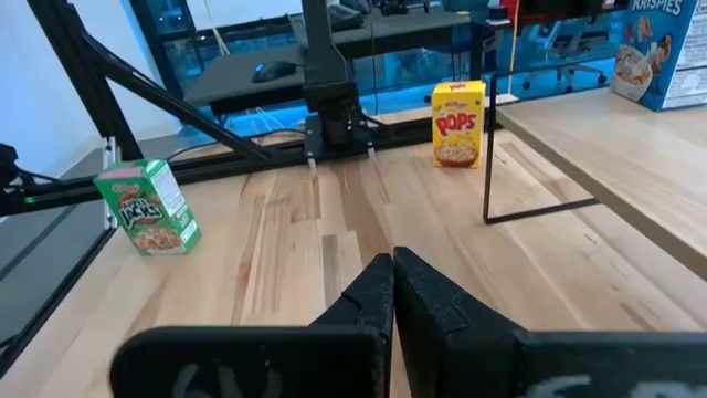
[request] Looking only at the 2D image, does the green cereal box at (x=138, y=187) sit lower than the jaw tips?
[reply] No.
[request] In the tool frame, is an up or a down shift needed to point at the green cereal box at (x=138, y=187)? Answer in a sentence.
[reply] To aim directly at the green cereal box at (x=138, y=187), the end effector must shift, in its own frame, down.
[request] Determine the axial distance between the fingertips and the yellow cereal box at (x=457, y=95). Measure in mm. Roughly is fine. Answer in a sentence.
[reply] Only counting the approach direction, the yellow cereal box at (x=457, y=95) is forward of the fingertip plane by 429 millimetres.
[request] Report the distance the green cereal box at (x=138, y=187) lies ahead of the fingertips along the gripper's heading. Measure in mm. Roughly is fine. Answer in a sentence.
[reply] Counting only the direction the gripper points, the green cereal box at (x=138, y=187) is ahead of the jaw tips by 291 millimetres.
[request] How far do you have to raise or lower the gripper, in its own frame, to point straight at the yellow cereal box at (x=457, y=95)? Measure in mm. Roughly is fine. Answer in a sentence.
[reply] The tool-frame vertical offset from the gripper line to the yellow cereal box at (x=457, y=95) comes out to 13 millimetres up.
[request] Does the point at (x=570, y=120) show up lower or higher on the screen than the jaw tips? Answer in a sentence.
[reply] In the camera image, the point at (x=570, y=120) appears higher than the jaw tips.
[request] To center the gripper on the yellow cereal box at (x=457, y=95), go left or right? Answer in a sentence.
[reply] Relative to the end effector, the yellow cereal box at (x=457, y=95) falls on the right.
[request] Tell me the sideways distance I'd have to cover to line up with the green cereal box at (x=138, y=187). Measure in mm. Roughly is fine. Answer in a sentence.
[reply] Seen from the wrist camera, the green cereal box at (x=138, y=187) is offset from the fingertips by 269 millimetres left.
